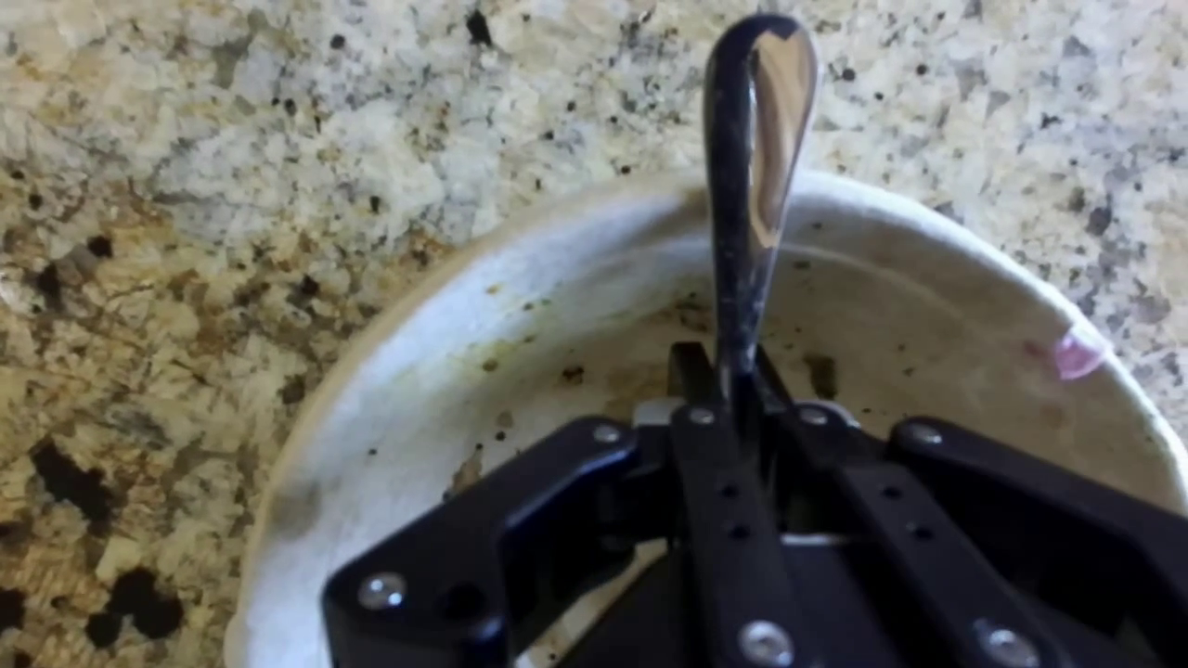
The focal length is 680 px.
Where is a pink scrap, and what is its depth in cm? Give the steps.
Pixel: (1080, 353)
Opposite edges: (1059, 372), (1099, 332)
Size in pixels = sqrt((1099 - 1059)^2 + (372 - 332)^2) = 57 px
True size ≈ 1.1 cm
Depth = focal length * true size / size in pixels = 680 * 1.1 / 57 = 13.1 cm
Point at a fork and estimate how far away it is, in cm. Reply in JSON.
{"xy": [755, 167], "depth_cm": 13.0}
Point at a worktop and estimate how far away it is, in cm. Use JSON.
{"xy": [279, 167], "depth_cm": 20.0}
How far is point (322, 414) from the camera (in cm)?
13.6
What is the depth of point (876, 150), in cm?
20.4
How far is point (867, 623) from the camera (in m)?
0.081
